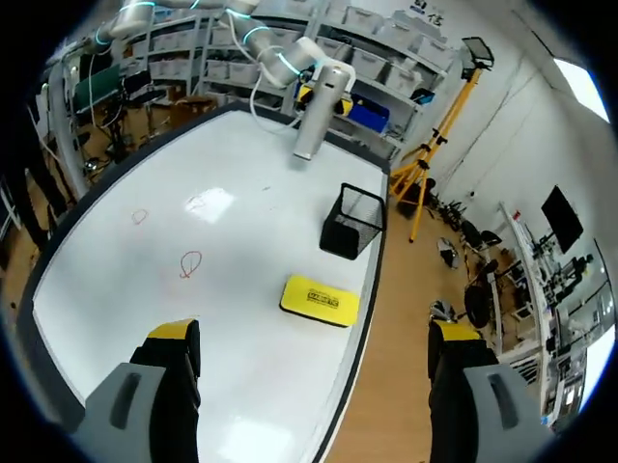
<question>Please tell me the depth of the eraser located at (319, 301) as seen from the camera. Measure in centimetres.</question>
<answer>26.9 cm.</answer>
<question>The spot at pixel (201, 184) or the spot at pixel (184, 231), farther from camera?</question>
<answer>The spot at pixel (201, 184).</answer>
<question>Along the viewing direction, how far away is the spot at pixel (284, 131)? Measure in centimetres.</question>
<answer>57.8 cm.</answer>
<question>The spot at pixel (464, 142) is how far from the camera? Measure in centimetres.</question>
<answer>170.4 cm.</answer>
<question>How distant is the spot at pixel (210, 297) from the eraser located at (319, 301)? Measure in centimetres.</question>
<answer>15.2 cm.</answer>
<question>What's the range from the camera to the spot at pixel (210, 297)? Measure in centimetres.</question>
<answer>24.9 cm.</answer>
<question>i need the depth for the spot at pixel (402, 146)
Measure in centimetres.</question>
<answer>162.7 cm.</answer>
